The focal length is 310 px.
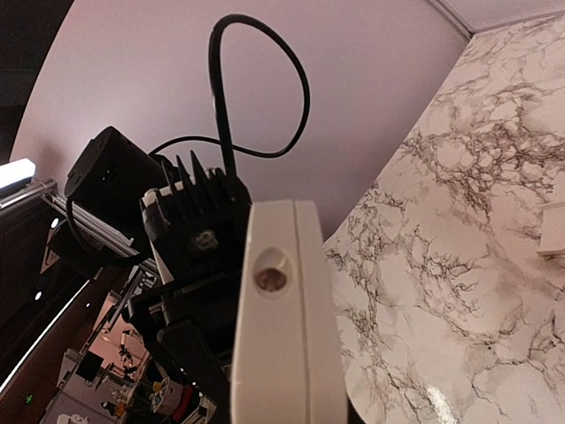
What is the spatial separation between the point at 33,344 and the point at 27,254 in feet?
5.031

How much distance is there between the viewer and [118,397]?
2.381 m

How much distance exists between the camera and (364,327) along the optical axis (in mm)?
419

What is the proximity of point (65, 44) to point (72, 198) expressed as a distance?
30.38 inches

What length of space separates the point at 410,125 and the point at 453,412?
0.653 metres

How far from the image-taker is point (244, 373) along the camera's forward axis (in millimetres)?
40

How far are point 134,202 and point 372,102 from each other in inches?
25.54

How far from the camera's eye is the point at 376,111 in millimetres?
689

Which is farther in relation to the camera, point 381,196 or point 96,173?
point 381,196

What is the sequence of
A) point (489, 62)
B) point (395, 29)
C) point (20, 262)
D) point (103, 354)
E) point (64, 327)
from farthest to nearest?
1. point (64, 327)
2. point (20, 262)
3. point (103, 354)
4. point (395, 29)
5. point (489, 62)

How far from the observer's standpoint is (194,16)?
1.972 feet

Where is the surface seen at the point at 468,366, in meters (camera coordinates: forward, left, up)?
(0.237, -0.184, -0.152)

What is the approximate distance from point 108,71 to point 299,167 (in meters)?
0.551

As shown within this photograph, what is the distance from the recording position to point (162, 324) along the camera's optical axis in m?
0.150

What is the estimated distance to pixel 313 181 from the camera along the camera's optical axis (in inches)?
28.99

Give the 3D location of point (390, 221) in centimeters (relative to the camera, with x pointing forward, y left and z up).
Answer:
(52.2, -19.3, -1.7)

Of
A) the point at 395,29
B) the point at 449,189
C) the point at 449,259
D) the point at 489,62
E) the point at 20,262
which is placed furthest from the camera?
the point at 20,262

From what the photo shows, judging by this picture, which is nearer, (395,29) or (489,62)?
(489,62)

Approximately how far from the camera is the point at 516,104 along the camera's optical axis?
34.8cm

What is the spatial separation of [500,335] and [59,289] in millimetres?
5903

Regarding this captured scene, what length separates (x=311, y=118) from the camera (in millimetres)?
690

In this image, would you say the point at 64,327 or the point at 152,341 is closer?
the point at 152,341

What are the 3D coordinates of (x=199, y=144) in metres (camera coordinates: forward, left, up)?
(0.693, 0.195, 0.159)
